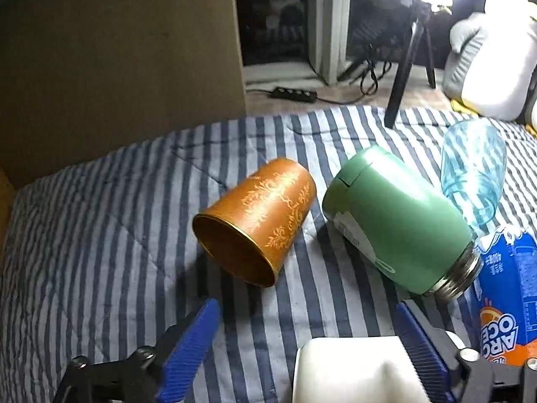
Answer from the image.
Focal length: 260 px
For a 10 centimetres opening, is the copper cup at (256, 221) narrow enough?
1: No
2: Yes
2
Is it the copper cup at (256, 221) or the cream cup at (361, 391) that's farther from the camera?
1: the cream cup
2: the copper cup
2
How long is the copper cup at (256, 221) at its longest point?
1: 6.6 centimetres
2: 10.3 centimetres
2
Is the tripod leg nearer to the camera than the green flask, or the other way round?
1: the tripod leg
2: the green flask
2
